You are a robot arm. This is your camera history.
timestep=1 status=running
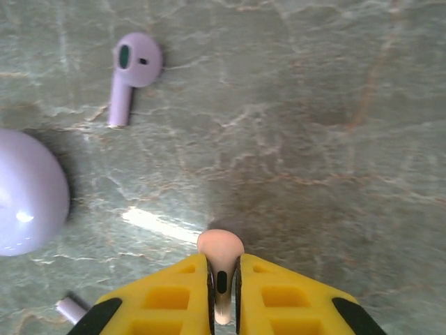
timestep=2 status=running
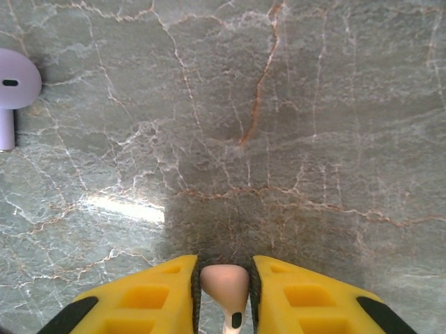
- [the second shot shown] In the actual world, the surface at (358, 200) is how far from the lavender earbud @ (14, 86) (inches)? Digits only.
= 4.0
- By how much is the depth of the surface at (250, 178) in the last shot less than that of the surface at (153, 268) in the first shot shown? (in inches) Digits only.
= 1.0
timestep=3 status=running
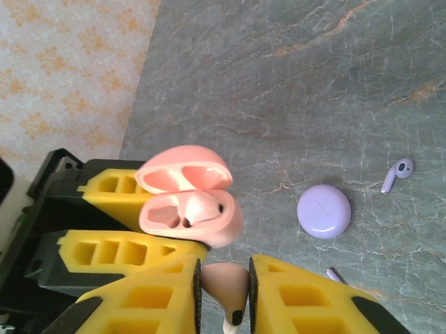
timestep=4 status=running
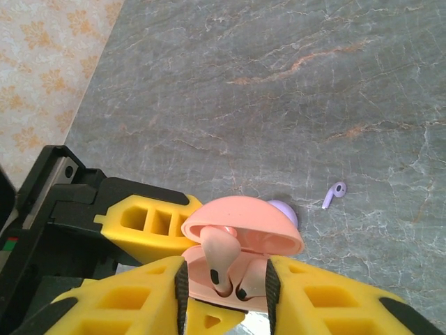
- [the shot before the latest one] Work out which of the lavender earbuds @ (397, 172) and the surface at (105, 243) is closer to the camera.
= surface at (105, 243)
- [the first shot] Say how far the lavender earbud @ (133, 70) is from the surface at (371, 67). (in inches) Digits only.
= 2.7
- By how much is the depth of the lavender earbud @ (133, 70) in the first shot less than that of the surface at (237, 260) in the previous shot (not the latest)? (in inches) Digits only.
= 10.0
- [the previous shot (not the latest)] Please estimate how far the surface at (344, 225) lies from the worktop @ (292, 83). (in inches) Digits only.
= 6.5
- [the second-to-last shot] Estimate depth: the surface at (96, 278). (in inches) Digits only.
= 4.5
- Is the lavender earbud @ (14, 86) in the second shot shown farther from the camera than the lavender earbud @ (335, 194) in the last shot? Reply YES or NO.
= NO
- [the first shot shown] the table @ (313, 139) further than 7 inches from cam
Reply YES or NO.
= NO
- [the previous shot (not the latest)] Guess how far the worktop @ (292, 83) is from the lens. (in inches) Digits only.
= 12.2
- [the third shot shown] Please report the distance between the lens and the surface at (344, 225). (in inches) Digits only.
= 9.3
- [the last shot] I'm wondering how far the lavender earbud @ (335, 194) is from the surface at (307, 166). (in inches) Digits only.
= 1.8
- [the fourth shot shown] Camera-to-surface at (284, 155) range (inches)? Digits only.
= 12.5
